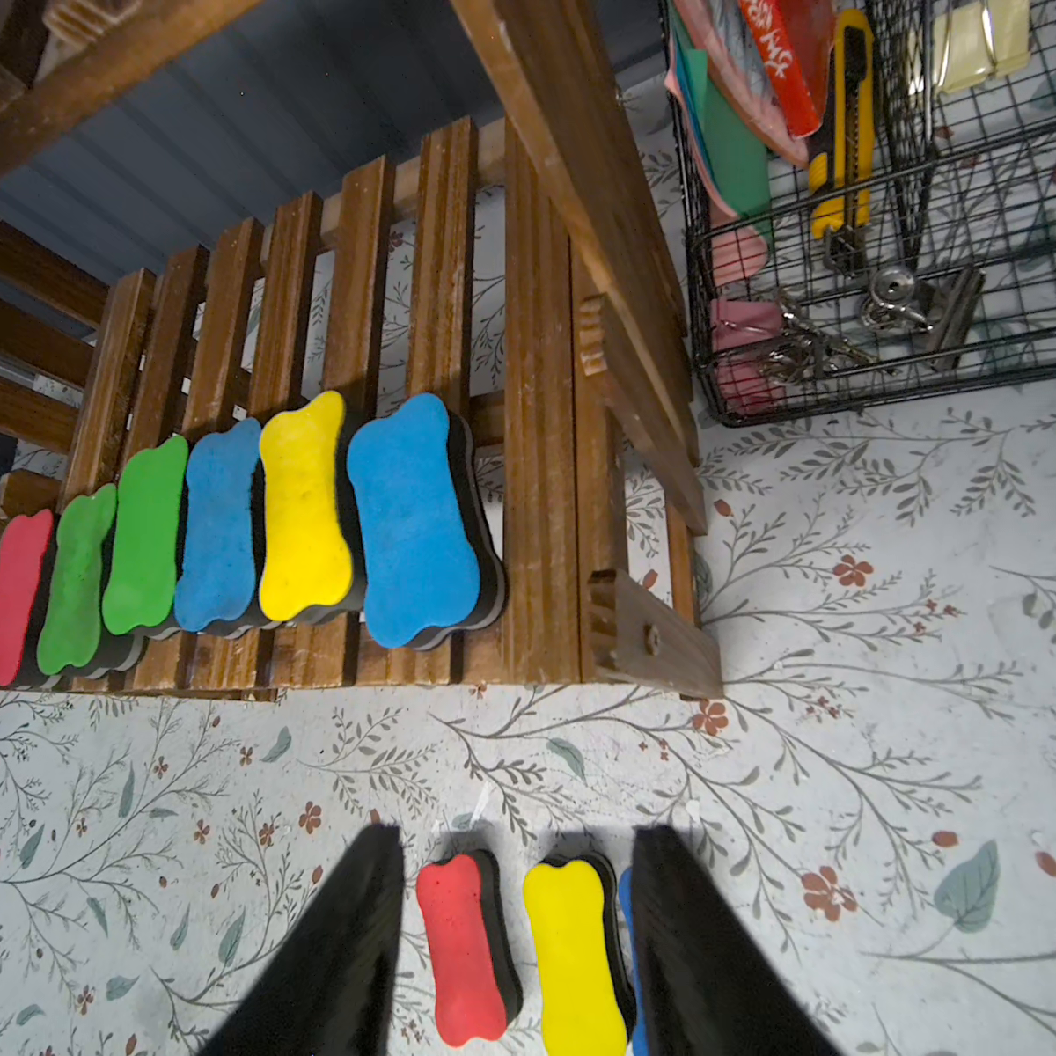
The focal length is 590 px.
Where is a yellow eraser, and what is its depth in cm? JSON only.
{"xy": [568, 904], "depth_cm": 26.9}
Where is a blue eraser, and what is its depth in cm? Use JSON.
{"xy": [216, 566], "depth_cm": 21.0}
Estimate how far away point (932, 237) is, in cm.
30.1
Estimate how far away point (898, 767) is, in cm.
25.0
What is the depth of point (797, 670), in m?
0.275
